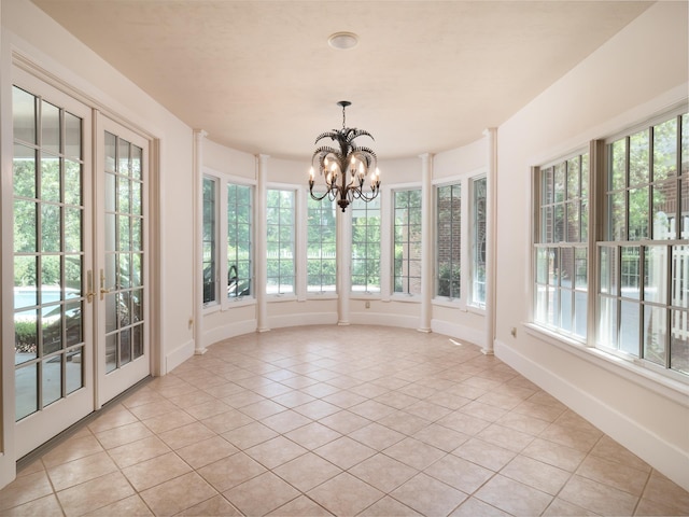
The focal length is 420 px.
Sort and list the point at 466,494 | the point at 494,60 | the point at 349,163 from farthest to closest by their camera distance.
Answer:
the point at 349,163 → the point at 494,60 → the point at 466,494

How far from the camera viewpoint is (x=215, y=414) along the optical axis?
3.32m

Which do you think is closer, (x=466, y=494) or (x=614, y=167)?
(x=466, y=494)

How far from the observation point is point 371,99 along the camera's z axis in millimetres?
4172

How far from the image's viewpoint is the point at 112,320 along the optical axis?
3.57 metres

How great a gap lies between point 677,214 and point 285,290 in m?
5.49

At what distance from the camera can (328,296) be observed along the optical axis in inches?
284

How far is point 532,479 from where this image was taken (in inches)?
93.7

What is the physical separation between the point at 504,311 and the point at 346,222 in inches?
125

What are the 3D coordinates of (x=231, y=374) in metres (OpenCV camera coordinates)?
(-1.17, 1.20, 4.38)

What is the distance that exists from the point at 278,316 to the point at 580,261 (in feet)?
15.3

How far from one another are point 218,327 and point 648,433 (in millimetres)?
4905

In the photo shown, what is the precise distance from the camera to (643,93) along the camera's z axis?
8.65 ft

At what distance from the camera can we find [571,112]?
3467 millimetres

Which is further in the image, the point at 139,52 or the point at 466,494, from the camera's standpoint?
the point at 139,52

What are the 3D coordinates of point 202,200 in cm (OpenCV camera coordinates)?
(-184, -75, 548)

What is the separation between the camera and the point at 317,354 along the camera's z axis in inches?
204

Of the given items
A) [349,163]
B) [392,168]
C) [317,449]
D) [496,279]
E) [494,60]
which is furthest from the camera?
[392,168]

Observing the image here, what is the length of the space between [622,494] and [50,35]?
14.2ft

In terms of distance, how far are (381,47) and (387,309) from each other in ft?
15.5

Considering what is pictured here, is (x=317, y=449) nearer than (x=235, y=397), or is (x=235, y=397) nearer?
(x=317, y=449)

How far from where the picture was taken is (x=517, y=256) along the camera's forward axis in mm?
4516

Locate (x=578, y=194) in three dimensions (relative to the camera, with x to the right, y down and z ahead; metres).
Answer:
(1.97, -0.54, 3.54)
